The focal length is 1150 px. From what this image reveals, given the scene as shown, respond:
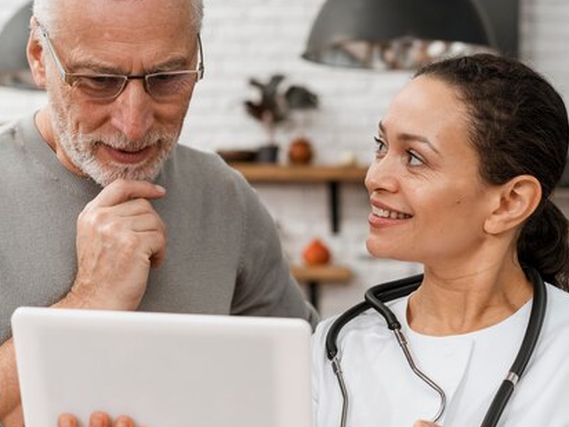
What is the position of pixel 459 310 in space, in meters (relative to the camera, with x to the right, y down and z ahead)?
(0.25, 0.14, 1.67)

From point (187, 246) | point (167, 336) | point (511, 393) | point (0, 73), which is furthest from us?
point (0, 73)

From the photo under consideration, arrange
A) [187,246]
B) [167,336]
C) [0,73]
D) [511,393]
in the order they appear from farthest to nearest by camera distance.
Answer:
[0,73] → [187,246] → [511,393] → [167,336]

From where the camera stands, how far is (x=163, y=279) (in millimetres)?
1845

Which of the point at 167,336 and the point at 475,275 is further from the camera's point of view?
the point at 475,275

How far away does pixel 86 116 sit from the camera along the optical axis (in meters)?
1.65

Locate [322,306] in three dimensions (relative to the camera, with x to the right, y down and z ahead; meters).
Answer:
(0.18, 0.43, 5.30)

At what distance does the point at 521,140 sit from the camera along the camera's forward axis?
168cm

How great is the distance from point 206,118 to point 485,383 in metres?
3.84

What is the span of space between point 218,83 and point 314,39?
201 cm

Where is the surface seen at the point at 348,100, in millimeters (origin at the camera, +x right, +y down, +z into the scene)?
(297, -525, 5325)

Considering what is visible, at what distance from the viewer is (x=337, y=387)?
1658mm

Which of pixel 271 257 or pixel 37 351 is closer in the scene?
pixel 37 351

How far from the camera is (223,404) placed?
1237mm

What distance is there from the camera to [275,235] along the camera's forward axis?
210 centimetres

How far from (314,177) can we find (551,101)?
3.35 meters

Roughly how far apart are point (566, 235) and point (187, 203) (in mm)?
621

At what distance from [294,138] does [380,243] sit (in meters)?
3.64

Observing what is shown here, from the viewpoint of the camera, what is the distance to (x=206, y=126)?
17.4 ft

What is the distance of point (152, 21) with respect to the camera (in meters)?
1.63

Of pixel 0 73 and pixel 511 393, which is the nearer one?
pixel 511 393

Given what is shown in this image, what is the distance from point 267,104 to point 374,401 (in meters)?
3.62

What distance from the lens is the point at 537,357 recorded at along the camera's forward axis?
1.57 metres
